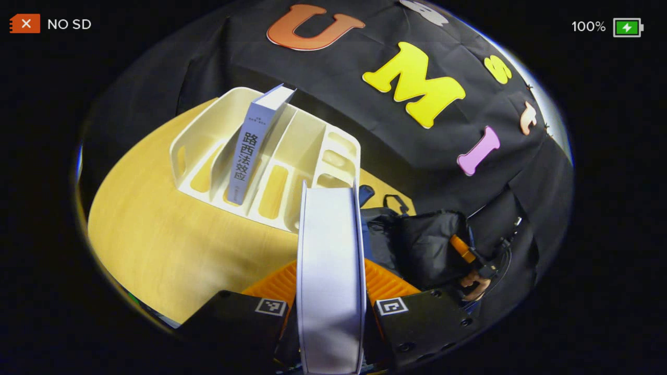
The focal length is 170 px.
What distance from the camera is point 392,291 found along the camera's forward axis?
74mm

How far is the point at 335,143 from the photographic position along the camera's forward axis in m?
0.369

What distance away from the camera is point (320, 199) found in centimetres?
12.5

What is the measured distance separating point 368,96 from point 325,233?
22.75 inches

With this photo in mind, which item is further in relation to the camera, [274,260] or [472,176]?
[472,176]

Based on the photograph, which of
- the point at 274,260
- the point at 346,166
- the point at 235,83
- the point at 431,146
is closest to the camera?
the point at 274,260

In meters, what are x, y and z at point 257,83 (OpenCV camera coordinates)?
(-0.273, -0.430, 0.440)

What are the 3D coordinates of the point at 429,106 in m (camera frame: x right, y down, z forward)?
(0.375, -0.359, 0.489)

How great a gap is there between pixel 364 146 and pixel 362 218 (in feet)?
1.176

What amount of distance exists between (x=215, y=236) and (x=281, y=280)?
233 millimetres

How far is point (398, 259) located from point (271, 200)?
0.407m

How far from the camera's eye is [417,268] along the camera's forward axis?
1.169 feet

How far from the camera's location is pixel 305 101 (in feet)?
1.675

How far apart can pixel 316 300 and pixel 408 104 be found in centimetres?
67.5

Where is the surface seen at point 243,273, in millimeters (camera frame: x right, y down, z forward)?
(-160, 172, 223)

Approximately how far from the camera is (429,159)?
2.150 feet

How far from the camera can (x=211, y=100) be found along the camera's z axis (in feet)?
1.360

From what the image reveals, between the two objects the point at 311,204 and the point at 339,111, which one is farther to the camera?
the point at 339,111

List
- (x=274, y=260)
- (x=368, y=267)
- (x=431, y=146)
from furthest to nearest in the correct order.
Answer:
(x=431, y=146) > (x=274, y=260) > (x=368, y=267)

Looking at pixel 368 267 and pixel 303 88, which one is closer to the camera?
pixel 368 267

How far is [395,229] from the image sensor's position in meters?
0.488

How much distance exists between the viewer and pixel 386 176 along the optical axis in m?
0.767

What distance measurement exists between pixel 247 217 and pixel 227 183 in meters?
0.097
